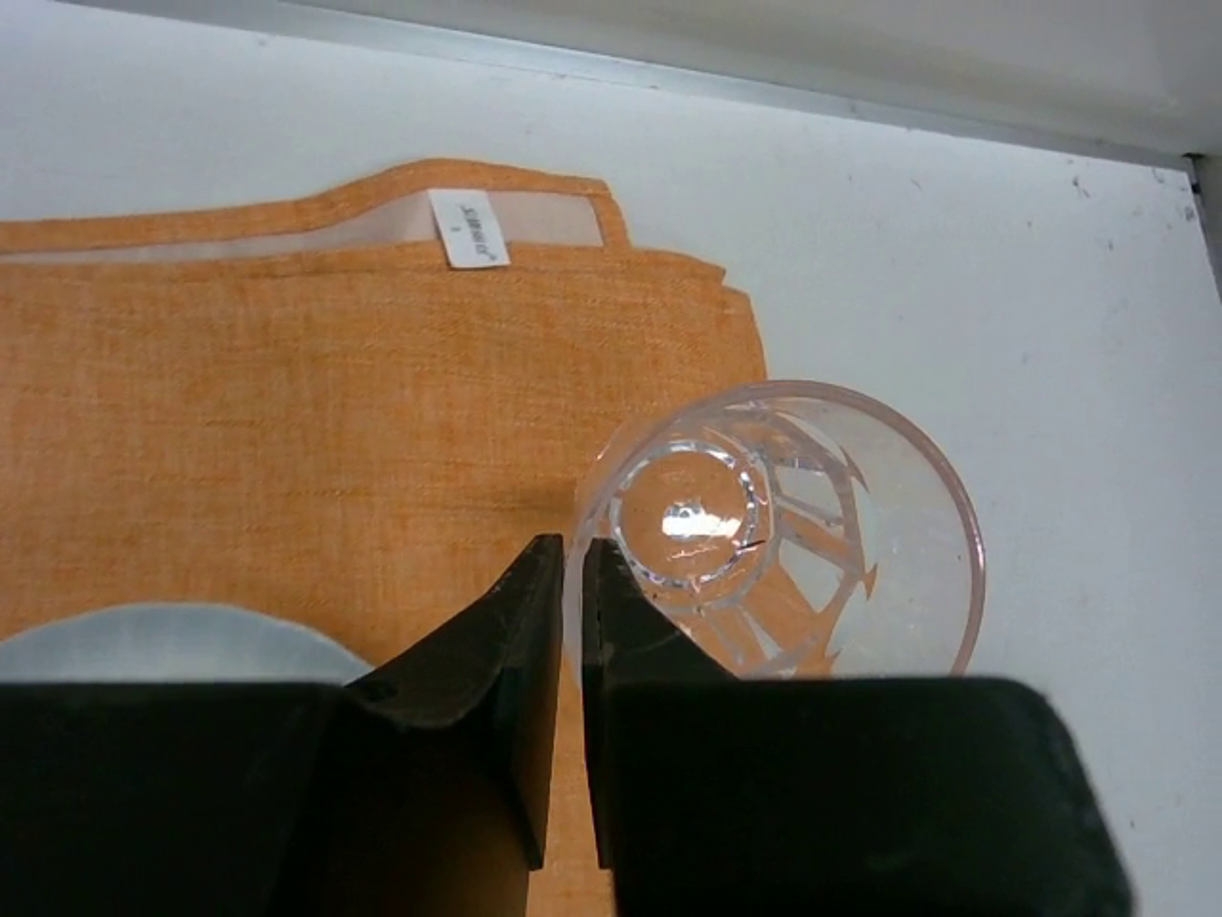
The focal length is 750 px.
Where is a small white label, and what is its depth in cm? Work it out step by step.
Pixel: (470, 226)
Endpoints: (442, 237), (498, 218)
Apparent size = sqrt((498 - 442)^2 + (237 - 218)^2) = 59 px
Real size: about 2.5 cm
Depth = focal length * real size / apparent size = 750 * 2.5 / 59 = 31.8 cm
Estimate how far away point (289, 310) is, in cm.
27.2
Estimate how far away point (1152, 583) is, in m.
0.417
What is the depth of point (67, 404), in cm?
24.6
